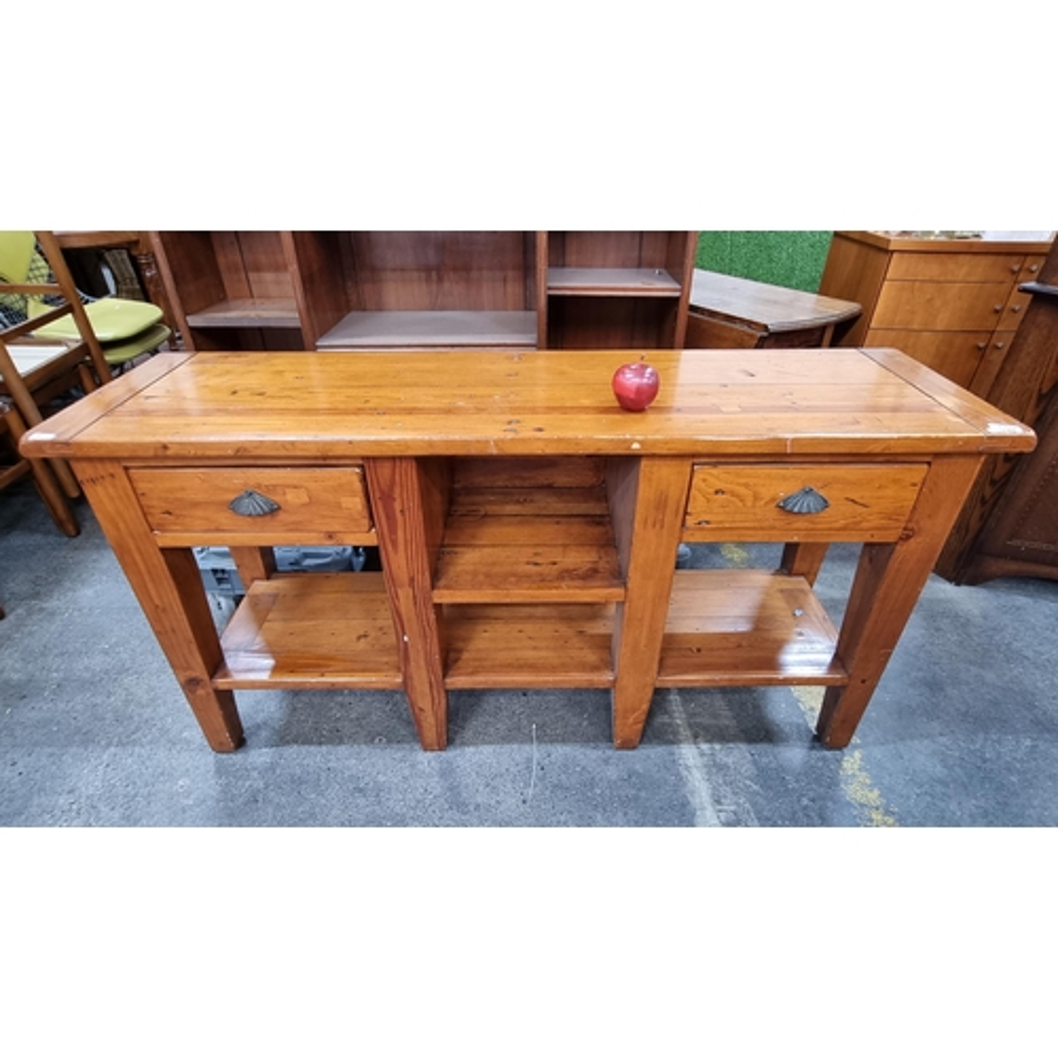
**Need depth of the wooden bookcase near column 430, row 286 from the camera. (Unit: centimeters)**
about 188.5 cm

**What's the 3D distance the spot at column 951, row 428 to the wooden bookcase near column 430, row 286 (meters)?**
about 1.320 m

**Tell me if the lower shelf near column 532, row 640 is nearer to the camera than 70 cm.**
no

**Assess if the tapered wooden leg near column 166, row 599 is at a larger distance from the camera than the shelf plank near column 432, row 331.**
no

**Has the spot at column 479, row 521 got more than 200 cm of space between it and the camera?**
no

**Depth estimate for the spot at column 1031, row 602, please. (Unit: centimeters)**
about 184.1 cm

